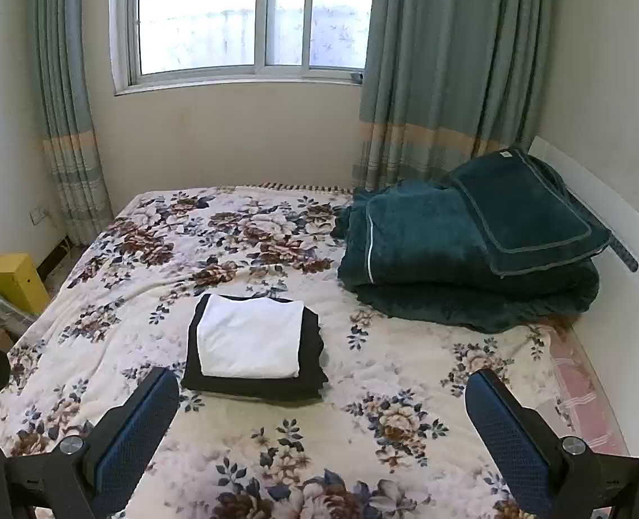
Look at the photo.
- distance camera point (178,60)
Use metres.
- Roughly 1.573 metres.
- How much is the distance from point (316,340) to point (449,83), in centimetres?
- Around 130.0 centimetres, point to point.
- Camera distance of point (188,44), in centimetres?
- Somewhere near 152.9 centimetres.
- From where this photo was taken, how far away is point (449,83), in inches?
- Depth: 54.8 inches.
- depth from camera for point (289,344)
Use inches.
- Roughly 28.6 inches.
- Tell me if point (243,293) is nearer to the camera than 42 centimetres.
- no
